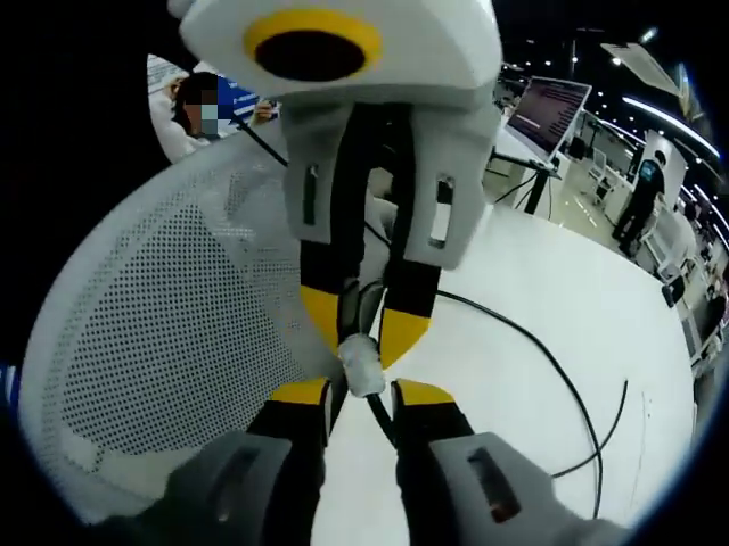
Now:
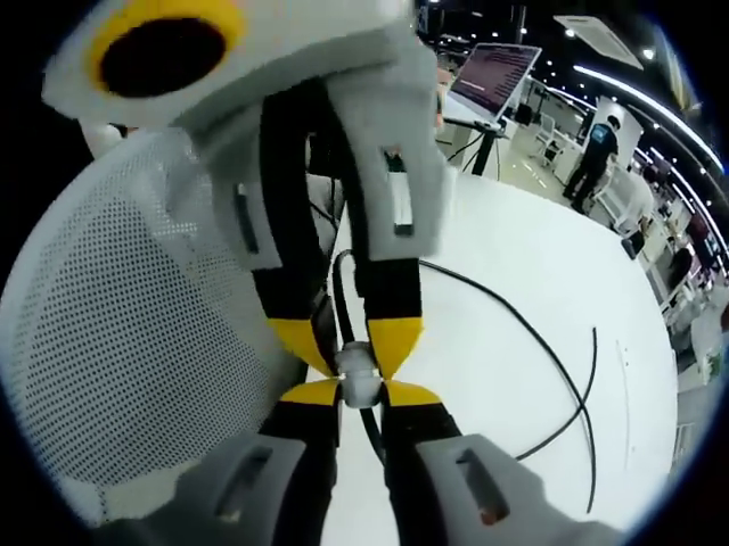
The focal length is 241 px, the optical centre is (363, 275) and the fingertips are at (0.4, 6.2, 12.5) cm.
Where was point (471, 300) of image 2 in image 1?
[504, 338]
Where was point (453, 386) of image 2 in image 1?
[477, 411]
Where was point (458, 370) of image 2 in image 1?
[482, 400]
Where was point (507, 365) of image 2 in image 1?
[530, 403]
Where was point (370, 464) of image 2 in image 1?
[384, 462]
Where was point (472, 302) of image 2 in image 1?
[505, 339]
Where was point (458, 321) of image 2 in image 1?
[489, 354]
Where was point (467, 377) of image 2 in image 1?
[490, 407]
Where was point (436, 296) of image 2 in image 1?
[472, 330]
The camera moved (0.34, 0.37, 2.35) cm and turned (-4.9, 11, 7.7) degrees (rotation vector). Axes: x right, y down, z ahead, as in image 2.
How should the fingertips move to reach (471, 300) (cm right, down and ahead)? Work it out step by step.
Same point in image 1: (504, 338)
Lens distortion: too large to triangulate
Depth by eye ≈ 29.3 cm
Right of the camera ≈ 14.1 cm
Down from the camera ≈ 3.4 cm
From the fingertips = (right, down, depth) - fingertips = (14.1, 3.4, 29.3) - (0.4, 6.2, 12.5) = (13.7, -2.8, 16.8) cm
Between the fingers? no
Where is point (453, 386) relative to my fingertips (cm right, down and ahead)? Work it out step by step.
Same point in image 1: (477, 411)
Lens distortion: too large to triangulate
Depth by eye ≈ 22.3 cm
Right of the camera ≈ 9.6 cm
Down from the camera ≈ 11.8 cm
From the fingertips = (right, down, depth) - fingertips = (9.6, 11.8, 22.3) - (0.4, 6.2, 12.5) = (9.2, 5.6, 9.8) cm
Between the fingers? no
